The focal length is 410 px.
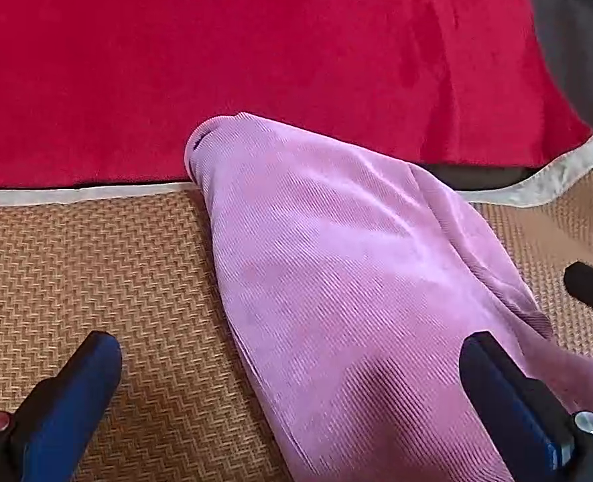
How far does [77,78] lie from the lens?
354 mm

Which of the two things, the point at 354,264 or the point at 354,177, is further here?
the point at 354,177

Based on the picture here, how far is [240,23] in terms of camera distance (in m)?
0.405

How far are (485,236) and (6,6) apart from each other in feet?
1.667

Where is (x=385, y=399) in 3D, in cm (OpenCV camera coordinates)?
(3.6, 6.3, 15.4)

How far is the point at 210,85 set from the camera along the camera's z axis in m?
0.407

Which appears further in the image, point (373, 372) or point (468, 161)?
point (468, 161)

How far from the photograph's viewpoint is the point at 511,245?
43.1 centimetres

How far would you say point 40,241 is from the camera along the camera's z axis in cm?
27.7

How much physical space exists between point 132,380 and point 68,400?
154mm

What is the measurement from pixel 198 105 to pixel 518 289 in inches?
13.55

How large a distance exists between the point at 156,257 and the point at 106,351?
20.5cm

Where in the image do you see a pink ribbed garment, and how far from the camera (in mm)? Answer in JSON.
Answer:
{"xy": [354, 293], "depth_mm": 192}

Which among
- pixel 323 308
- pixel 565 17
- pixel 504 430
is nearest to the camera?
pixel 504 430

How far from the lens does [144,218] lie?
0.324 m

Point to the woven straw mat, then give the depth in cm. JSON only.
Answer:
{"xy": [19, 293], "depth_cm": 23.4}

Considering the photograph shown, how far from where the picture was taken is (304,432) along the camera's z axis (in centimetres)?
16.1

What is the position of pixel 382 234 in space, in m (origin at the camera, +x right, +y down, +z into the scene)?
(0.048, -0.003, 0.227)

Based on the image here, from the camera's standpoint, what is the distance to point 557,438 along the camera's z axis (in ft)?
0.213
